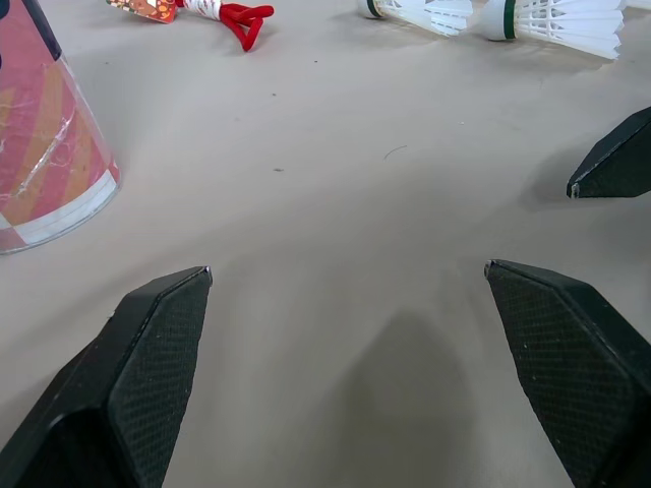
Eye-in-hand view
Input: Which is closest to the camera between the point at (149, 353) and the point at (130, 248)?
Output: the point at (149, 353)
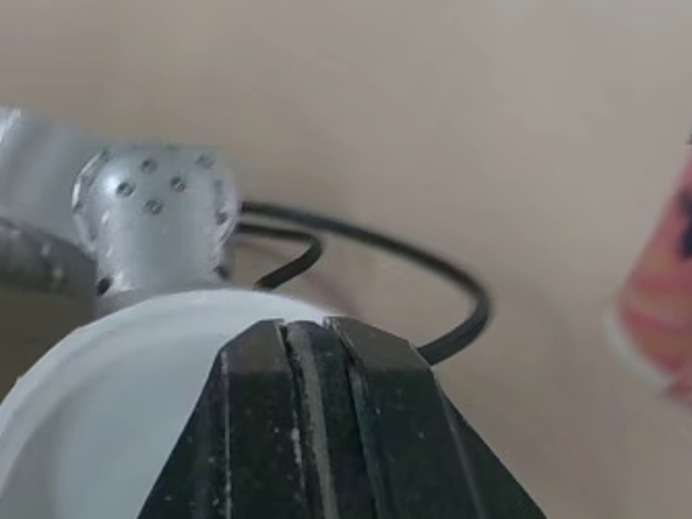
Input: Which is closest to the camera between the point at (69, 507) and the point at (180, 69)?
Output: the point at (69, 507)
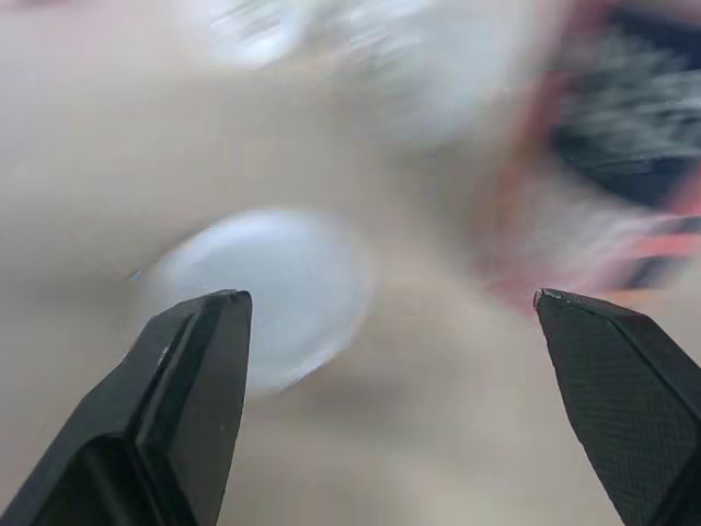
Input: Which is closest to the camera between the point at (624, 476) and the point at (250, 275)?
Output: the point at (624, 476)
